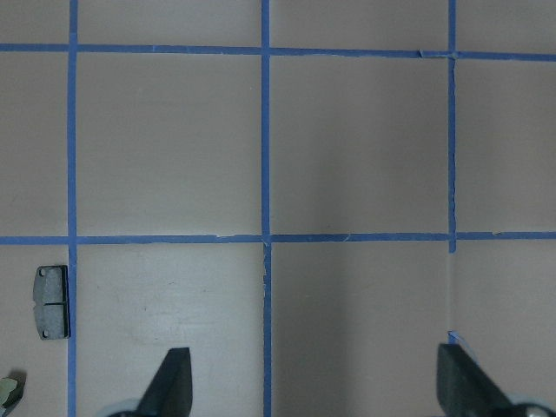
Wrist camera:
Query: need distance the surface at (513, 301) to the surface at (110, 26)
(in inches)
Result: 24.6in
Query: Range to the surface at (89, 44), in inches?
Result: 19.6in
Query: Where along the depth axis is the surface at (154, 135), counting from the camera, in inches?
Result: 19.8in
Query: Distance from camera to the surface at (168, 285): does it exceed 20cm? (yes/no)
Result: Yes
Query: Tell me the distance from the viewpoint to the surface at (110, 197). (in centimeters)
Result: 49.8cm
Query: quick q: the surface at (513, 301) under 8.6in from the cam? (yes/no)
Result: No
